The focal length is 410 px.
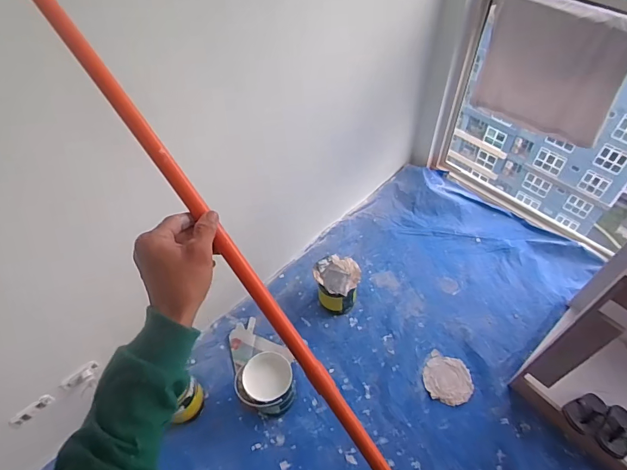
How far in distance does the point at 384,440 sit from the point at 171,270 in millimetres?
1313

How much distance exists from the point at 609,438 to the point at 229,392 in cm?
133.0

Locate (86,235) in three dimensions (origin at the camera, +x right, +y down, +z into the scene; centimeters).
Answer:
(-74.2, 0.1, 134.9)

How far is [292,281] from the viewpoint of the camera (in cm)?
178.7

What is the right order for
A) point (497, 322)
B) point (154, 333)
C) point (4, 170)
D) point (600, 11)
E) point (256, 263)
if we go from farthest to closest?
point (256, 263) > point (497, 322) > point (600, 11) > point (4, 170) > point (154, 333)

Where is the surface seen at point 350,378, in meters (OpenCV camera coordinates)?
(0.145, 0.559, 1.561)

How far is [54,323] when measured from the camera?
4.313 ft

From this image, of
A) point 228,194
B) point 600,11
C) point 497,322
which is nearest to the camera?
point 600,11

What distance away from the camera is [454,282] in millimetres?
1813

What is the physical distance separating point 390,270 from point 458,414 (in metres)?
0.650

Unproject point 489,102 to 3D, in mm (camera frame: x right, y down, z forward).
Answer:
(766, -575, 1756)

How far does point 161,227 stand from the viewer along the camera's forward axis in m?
0.421

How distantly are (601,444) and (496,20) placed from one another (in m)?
1.567

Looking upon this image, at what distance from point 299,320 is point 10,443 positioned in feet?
3.263

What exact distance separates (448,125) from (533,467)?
149.3cm

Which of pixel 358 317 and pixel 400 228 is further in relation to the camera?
pixel 400 228

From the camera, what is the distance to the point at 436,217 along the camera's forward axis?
2.008 meters

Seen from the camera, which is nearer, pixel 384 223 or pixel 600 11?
pixel 600 11

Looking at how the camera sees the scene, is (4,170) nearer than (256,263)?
Yes

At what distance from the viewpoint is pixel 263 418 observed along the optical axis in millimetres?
1477

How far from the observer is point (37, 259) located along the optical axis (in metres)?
1.276

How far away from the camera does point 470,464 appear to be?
1378mm

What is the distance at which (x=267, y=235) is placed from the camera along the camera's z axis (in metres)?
2.034
